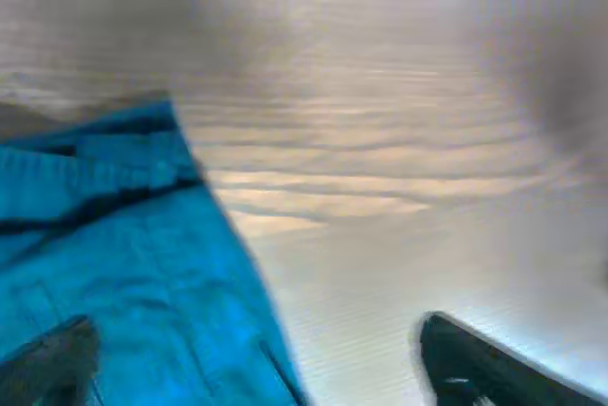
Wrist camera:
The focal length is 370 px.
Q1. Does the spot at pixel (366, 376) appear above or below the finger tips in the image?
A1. Below.

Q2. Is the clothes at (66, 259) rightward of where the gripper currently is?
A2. No.

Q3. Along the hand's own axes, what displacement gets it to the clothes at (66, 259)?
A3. 10.5 centimetres left / 4.3 centimetres down / 9.4 centimetres forward.

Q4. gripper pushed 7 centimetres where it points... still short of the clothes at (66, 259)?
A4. Yes.

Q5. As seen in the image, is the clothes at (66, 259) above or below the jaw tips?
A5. Above.

